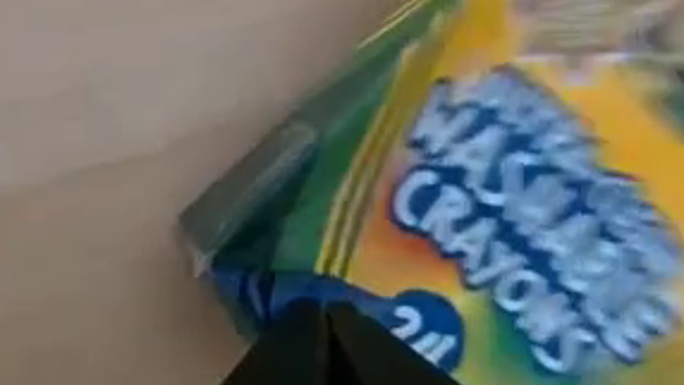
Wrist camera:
What's the distance to the yellow crayon box at x=596, y=170 from the camera position? Round it.
Answer:
14 centimeters
What depth would a depth sensor at the camera report for the surface at x=474, y=304? Round it.
Answer:
12 centimeters
How far does the camera sit from the surface at x=551, y=367? Round it.
Answer:
13 centimeters
Please compare the surface at x=84, y=199 and the surface at x=393, y=352 and say which is nearer to the camera.
Answer:
The surface at x=393, y=352
Find the real distance, not the image one, between the yellow crayon box at x=596, y=170 and the surface at x=393, y=352. Round it.
Answer:
6 centimeters
How much distance separates the camera from the surface at x=266, y=108? Round it.
Answer:
13 centimeters
What distance is the surface at x=264, y=178 from the camera at? Round it.
Answer:
12 centimeters
